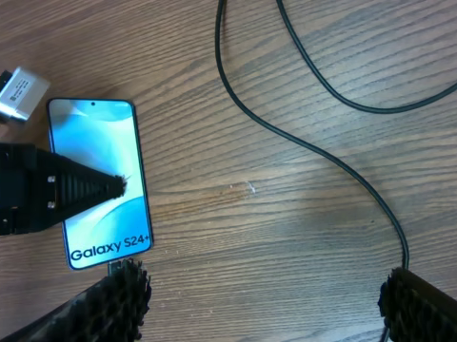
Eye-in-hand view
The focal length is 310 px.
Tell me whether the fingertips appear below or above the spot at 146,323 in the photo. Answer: above
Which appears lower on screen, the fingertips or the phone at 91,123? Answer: the fingertips
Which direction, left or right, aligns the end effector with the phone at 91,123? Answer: left
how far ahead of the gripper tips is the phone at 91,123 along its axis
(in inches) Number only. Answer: 8.9
